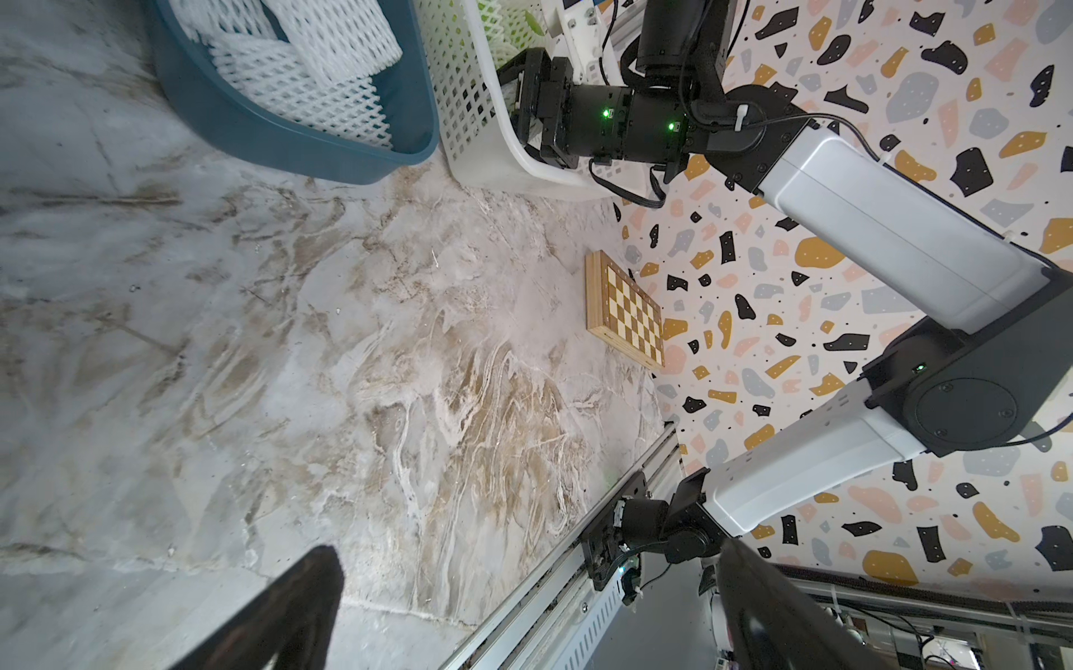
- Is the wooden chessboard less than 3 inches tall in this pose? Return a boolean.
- True
